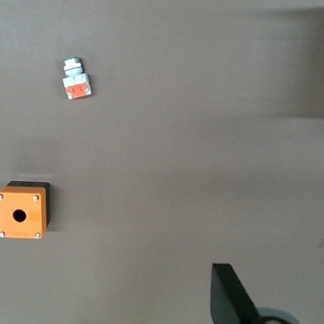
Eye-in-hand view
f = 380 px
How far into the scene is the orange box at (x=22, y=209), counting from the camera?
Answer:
I'd estimate 0.589 m.
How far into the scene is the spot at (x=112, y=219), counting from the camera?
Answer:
I'd estimate 0.666 m.
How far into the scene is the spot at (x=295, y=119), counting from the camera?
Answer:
I'd estimate 0.646 m.
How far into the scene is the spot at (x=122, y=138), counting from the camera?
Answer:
I'd estimate 0.632 m.
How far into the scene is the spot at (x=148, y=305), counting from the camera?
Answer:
I'd estimate 0.712 m.
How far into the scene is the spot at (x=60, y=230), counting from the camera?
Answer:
I'd estimate 0.664 m.
